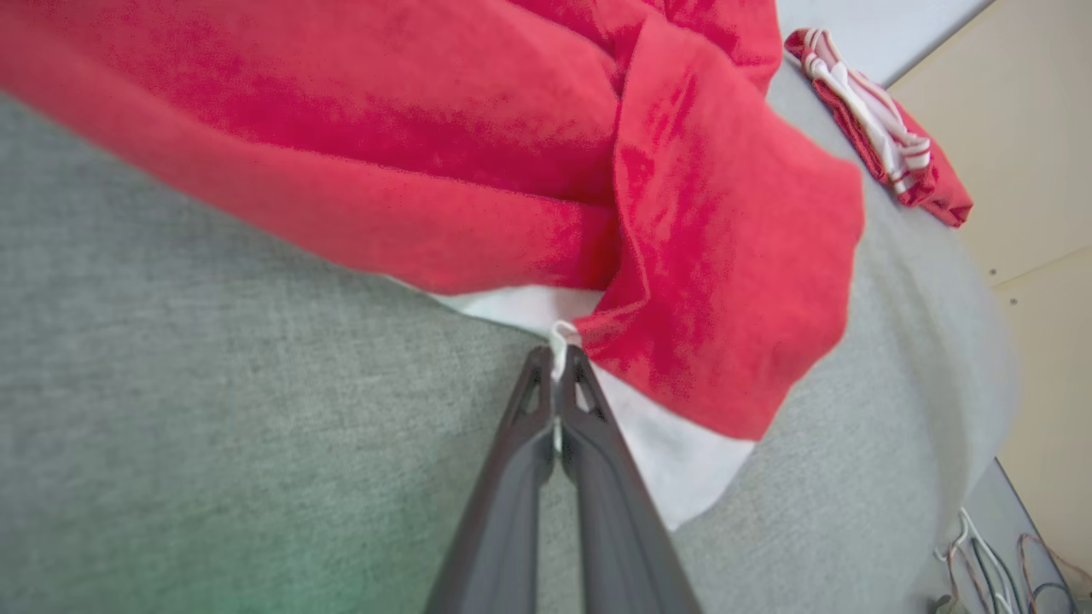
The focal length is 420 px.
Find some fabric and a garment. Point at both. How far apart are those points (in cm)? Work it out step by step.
Fabric: pixel (904, 159), depth ≈ 30.2 cm
Garment: pixel (532, 156), depth ≈ 8.7 cm
Offset across the image ≈ 28.3 cm
Depth offset = 30.2 - 8.7 = 21.5 cm
Straight-line distance = √(offset across the image² + depth offset²) = √(28.3² + 21.5²) = 35.5 cm
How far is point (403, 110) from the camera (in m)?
0.075
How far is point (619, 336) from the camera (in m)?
0.099
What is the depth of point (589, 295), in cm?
10.8
